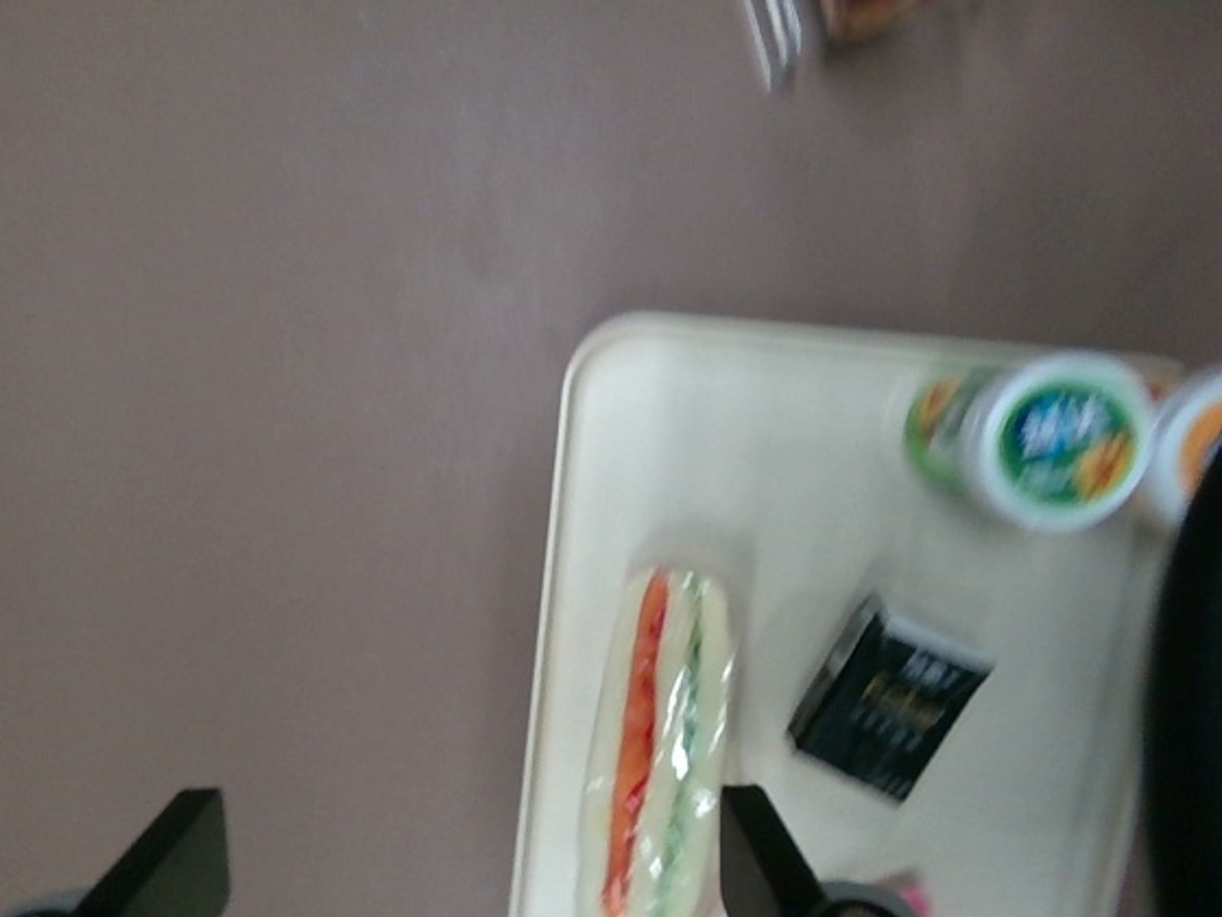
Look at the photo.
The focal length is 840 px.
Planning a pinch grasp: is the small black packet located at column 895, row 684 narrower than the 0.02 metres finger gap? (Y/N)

N

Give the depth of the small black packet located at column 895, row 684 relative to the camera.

about 0.344 metres

